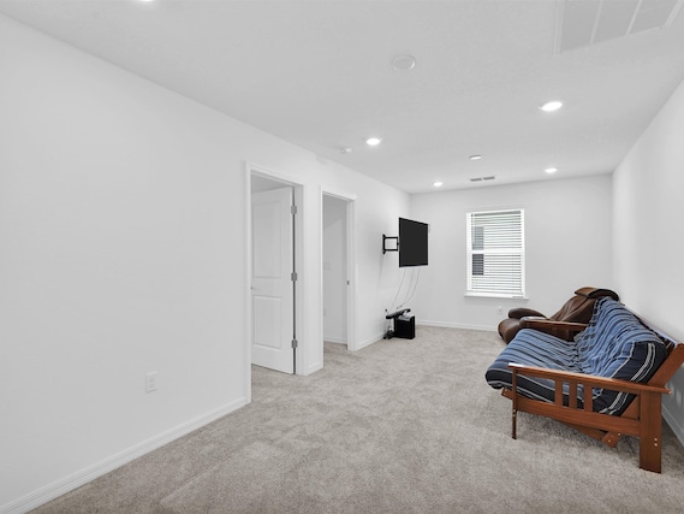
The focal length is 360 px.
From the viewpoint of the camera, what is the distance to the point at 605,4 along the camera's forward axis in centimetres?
160

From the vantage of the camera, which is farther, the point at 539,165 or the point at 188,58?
the point at 539,165

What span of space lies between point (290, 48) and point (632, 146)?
147 inches

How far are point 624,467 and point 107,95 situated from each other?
12.3 feet

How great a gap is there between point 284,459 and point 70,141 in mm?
2205

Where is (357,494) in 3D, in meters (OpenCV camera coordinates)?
(0.08, 1.25, 1.92)

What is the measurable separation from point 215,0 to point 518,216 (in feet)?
17.9

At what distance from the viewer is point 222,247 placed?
2869 millimetres

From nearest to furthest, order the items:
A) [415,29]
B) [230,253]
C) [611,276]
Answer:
[415,29] < [230,253] < [611,276]

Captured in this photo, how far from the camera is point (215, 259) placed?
2810mm

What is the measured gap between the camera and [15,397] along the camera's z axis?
1755 millimetres

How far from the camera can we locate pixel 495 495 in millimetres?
1910

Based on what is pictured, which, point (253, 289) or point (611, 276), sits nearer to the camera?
point (253, 289)

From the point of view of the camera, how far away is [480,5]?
1.65 meters

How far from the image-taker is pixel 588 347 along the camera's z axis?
10.4 ft

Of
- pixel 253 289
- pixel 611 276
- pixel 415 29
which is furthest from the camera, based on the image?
pixel 611 276

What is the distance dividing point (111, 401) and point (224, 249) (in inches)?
49.1

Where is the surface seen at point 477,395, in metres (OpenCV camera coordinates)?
(1.21, 1.23, 3.25)

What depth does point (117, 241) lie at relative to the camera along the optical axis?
7.17 ft

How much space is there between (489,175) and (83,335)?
4973 mm

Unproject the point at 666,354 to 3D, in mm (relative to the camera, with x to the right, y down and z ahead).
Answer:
(1852, 556, 2096)

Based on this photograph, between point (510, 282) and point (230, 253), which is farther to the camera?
point (510, 282)

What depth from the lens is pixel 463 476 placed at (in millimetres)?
2076
